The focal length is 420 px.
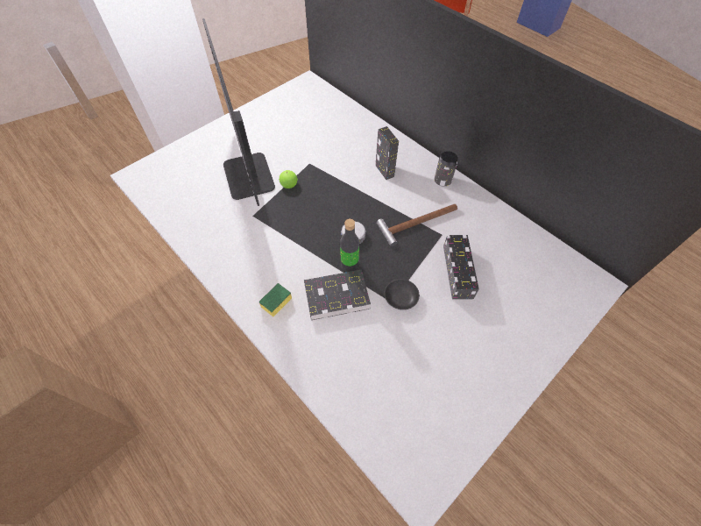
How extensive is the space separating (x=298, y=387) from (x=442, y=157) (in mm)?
951

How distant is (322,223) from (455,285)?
1.720ft

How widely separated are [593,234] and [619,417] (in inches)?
42.72

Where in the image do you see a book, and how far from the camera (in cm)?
[336, 294], 133.0 cm

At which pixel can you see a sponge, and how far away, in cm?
[275, 299], 131.6 cm

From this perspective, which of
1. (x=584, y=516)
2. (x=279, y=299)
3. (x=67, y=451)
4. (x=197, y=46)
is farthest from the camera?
(x=197, y=46)

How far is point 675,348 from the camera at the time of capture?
7.004ft

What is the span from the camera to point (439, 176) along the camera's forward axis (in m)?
1.590

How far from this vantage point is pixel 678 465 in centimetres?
184.4

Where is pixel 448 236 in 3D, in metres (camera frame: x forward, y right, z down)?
(1.415, 0.330, -0.090)

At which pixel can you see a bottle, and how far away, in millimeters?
(350, 247), 1295 millimeters

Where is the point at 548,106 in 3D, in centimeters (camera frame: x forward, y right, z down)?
(124.8, 58.9, -46.6)

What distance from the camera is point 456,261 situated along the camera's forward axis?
1.360 meters

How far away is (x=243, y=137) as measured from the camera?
146.4cm

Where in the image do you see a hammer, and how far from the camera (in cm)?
[411,223], 149.8 cm

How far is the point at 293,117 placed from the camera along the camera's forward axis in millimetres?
1843

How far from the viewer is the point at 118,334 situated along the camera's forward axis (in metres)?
2.162

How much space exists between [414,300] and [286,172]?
2.243ft

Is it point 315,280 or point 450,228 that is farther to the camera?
point 450,228

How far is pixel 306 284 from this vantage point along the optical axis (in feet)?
4.429

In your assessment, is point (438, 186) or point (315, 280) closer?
point (315, 280)
